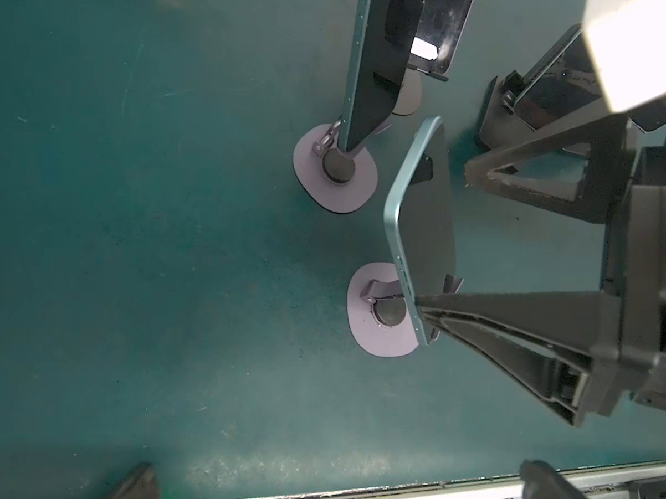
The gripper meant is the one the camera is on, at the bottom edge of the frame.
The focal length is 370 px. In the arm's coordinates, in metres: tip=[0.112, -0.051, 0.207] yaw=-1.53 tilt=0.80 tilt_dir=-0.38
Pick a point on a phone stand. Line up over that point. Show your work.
Phone stand: at (382, 322)
Going straight down, the gripper lands at: (226, 414)
Gap right in the picture ≈ 0.131 m
Gap up in the picture ≈ 0.070 m
Picture right, in the arm's axes = (cos(yaw), sin(yaw)) = (cos(-1.53), sin(-1.53)) = (0.041, -0.999)
Picture up, in the arm's axes = (-sin(yaw), cos(yaw)) = (0.999, 0.041)
Move = gap right × picture right + gap up × picture up = 0.131 × (0.041, -0.999) + 0.070 × (0.999, 0.041) = (0.075, -0.128) m
Target = tip + move = (0.112, -0.051) + (0.075, -0.128) = (0.187, -0.179) m
Length of the move = √(0.075² + (-0.128)²) = 0.148 m
Lined up before the move (within 0.02 m)? 0.148 ≥ 0.02, so no
